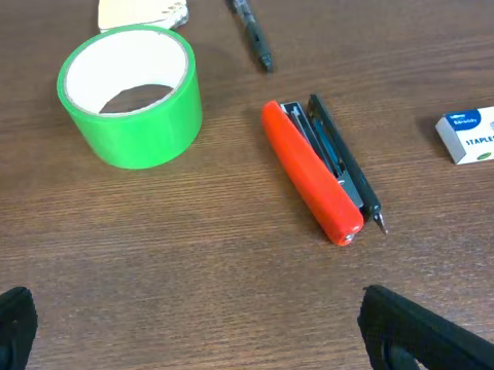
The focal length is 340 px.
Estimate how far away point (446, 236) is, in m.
0.190
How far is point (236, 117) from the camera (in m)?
0.247
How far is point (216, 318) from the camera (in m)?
0.180
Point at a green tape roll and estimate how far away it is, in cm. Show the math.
Pixel: (136, 56)
Endpoints: (119, 28), (139, 167)
Size in pixels = √((139 - 119)² + (167 - 28)²) = 140 px
Actual size ≈ 9.7 cm
Distance = focal length · actual size / size in pixels = 340 · 9.7 / 140 = 23.6 cm
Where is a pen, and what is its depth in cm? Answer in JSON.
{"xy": [253, 30], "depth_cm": 28.4}
